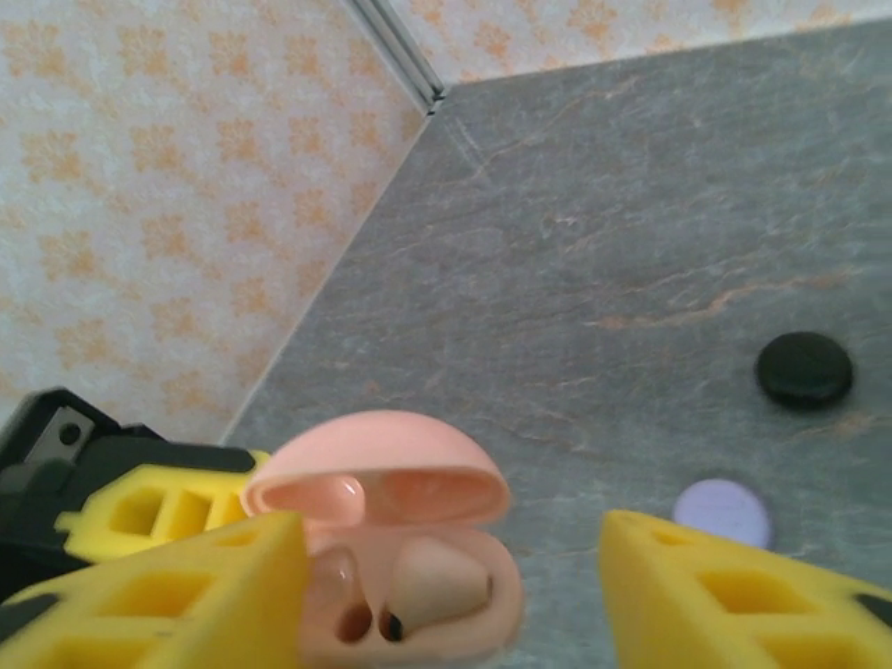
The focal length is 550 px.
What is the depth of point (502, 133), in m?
0.64
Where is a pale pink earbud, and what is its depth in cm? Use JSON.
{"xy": [442, 577], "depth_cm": 8.8}
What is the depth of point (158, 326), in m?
0.63
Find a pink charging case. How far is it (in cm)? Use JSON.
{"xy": [495, 601], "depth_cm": 9.1}
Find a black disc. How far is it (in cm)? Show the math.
Location: (804, 368)
Edge pixels: (804, 332), (804, 410)
Size in pixels = 410 - 332 = 78 px
Physical size ≈ 4.6 cm
Depth = focal length × physical size / size in pixels = 550 × 4.6 / 78 = 32.4 cm
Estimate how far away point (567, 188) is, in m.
0.53
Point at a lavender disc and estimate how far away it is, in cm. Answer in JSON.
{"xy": [724, 512], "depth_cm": 29.7}
